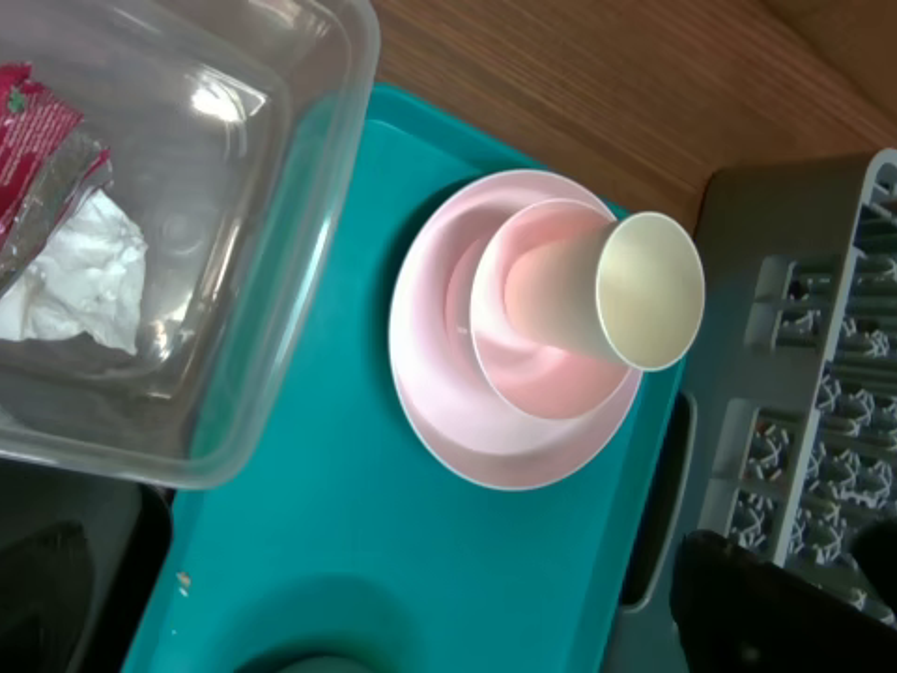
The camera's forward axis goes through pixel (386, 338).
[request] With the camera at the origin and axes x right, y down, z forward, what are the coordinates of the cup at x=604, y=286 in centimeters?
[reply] (10.3, -2.4, 28.7)
